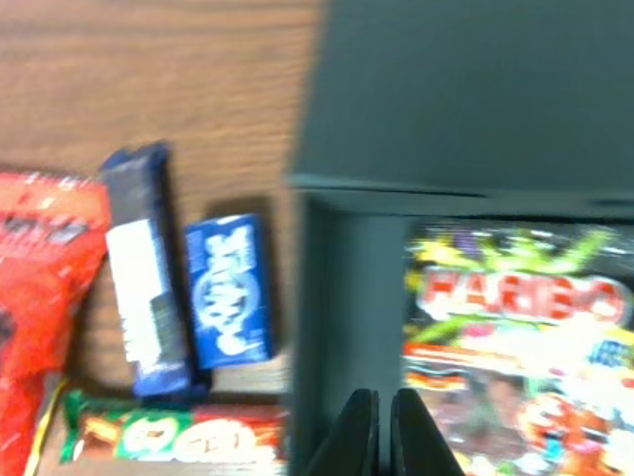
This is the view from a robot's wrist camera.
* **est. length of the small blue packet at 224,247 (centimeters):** 8
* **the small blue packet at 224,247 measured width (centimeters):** 4
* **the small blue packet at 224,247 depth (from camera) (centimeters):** 25
